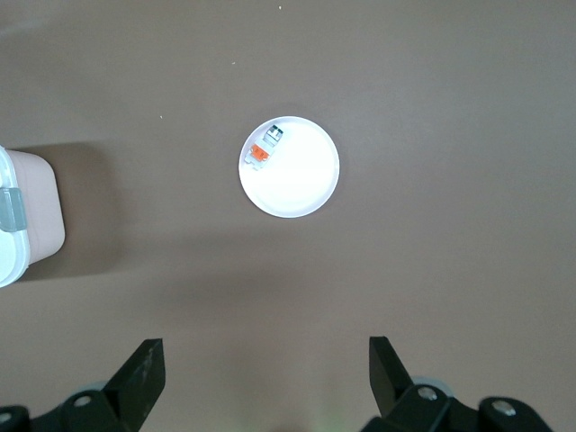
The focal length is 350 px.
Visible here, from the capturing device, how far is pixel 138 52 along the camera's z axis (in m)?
0.638

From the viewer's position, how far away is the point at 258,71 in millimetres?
638

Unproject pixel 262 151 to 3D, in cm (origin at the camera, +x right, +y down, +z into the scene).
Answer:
(-5.0, -11.8, 62.5)

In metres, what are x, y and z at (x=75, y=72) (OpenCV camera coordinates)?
(-0.402, -0.271, 0.645)

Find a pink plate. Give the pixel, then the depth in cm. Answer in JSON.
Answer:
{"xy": [301, 184], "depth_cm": 65.6}

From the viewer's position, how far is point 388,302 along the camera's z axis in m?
0.684

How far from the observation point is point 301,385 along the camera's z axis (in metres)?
0.709

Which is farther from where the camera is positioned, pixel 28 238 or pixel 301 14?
pixel 301 14

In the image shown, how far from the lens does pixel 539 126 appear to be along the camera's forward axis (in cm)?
63.9

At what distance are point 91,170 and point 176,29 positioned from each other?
31.1 centimetres

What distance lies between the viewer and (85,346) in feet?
2.325

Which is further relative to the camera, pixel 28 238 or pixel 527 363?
pixel 527 363

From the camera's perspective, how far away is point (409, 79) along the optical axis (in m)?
0.634

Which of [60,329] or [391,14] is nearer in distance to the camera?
[391,14]

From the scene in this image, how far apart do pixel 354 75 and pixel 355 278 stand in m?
0.382

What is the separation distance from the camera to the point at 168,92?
2.118 feet

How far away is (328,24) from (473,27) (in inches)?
10.33

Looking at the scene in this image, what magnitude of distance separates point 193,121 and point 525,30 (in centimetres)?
62.3
